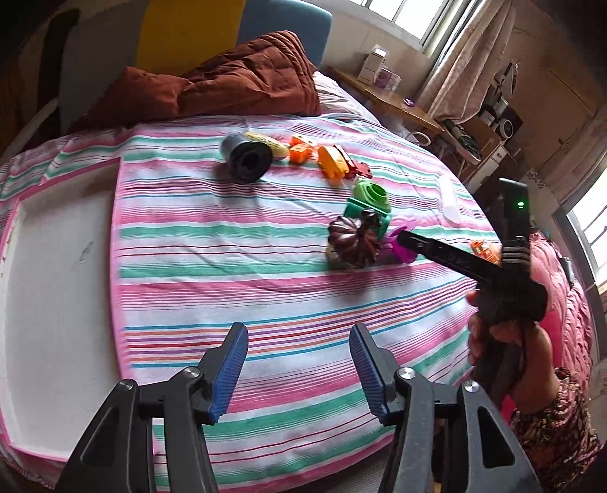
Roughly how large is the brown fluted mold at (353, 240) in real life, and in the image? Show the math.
Physical size: about 5.1 cm
Endpoints: (353, 218), (353, 266)
Size in pixels = 266 - 218 = 48 px
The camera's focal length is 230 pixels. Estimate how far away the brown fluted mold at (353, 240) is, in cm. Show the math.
Distance from the camera = focal length * physical size / size in pixels = 230 * 5.1 / 48 = 24.4 cm
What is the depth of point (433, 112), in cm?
115.9
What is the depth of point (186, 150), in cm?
27.6
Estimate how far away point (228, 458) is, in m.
0.121
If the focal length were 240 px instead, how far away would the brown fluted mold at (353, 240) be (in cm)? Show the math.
Distance from the camera = focal length * physical size / size in pixels = 240 * 5.1 / 48 = 25.5 cm
